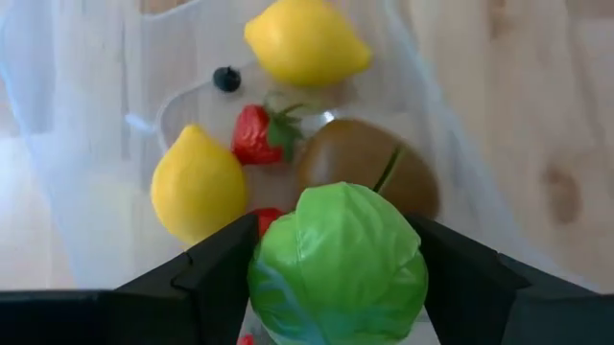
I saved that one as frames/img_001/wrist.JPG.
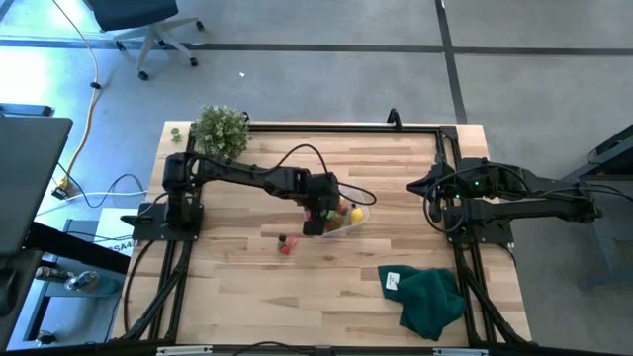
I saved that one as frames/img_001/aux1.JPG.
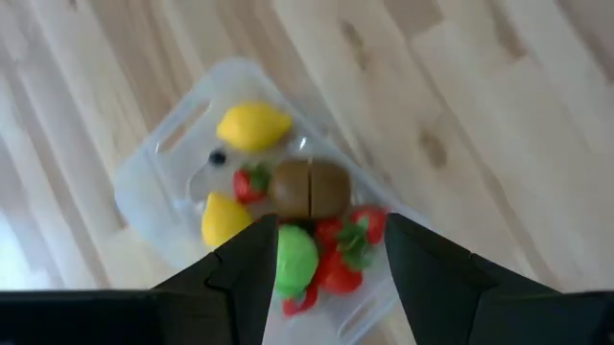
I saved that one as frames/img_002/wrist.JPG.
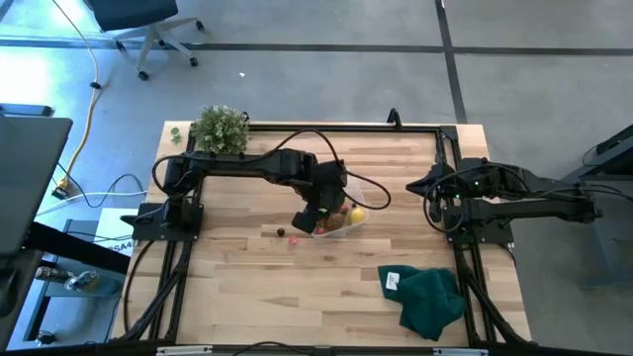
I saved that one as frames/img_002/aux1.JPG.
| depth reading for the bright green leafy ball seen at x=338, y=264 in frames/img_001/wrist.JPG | 7.4 centimeters |
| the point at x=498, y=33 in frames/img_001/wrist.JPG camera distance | 17.8 centimeters |
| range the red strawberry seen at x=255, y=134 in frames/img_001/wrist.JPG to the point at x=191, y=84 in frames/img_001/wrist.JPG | 6.4 centimeters |
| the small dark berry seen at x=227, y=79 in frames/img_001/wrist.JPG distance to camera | 16.9 centimeters |
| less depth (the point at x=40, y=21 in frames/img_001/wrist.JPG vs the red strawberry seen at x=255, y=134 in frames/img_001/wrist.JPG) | the red strawberry seen at x=255, y=134 in frames/img_001/wrist.JPG |
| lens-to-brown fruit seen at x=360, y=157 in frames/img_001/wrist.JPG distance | 12.5 centimeters |
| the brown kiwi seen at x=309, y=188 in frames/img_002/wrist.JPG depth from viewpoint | 23.3 centimeters |
